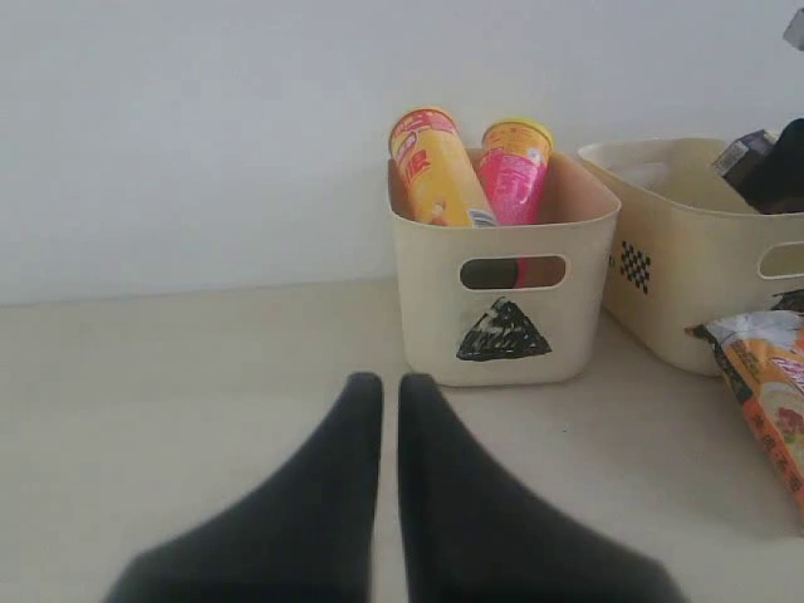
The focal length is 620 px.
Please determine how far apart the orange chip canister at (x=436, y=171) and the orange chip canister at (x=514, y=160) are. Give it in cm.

It comes to 9.2 cm.

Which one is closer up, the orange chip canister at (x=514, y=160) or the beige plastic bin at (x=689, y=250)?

The beige plastic bin, it seems.

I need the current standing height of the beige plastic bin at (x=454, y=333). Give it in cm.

It's 14.2 cm tall.

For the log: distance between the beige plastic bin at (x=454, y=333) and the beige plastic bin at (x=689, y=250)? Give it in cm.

That's roughly 18.5 cm.

